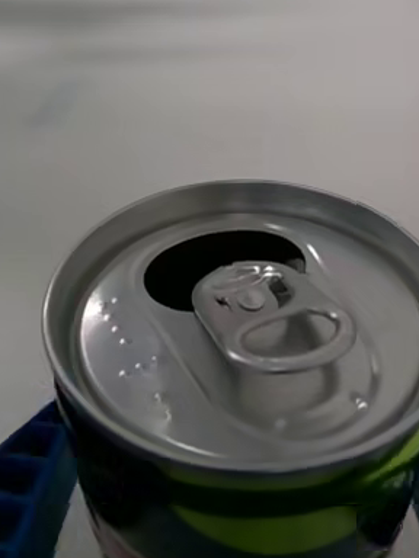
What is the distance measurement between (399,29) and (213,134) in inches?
10.63

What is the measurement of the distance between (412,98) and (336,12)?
210 millimetres

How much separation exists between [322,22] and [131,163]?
30.2 centimetres

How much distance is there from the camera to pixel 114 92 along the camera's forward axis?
376 millimetres

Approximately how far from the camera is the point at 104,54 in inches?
17.10

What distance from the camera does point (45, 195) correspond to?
28.0 centimetres

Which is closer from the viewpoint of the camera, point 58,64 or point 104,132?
point 104,132

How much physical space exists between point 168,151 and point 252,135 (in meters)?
0.052

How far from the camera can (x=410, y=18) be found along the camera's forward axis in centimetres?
51.6

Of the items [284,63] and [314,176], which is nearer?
[314,176]

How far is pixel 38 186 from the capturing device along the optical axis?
0.286 metres

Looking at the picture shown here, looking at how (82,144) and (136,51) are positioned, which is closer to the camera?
(82,144)

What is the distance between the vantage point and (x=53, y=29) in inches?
19.03

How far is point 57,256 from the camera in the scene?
9.59 inches

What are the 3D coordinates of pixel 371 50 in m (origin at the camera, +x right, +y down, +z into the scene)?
(0.132, -0.186, 0.445)

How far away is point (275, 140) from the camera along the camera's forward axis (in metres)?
0.323

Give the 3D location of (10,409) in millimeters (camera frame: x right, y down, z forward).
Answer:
(-62, 40, 185)

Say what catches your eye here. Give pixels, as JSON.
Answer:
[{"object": "can", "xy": [248, 423]}]
